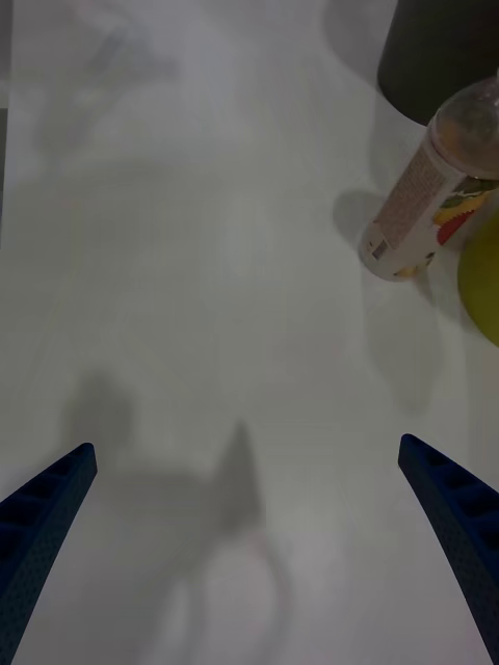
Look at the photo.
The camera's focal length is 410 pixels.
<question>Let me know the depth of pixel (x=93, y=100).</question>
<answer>42.9cm</answer>
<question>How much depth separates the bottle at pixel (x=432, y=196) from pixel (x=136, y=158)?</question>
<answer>12.1cm</answer>
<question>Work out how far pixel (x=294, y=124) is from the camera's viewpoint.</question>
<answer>45.2cm</answer>
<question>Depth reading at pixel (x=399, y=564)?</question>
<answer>30.4cm</answer>
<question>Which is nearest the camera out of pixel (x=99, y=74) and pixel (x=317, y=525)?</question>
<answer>pixel (x=317, y=525)</answer>
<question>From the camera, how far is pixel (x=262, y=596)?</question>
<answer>28.4cm</answer>
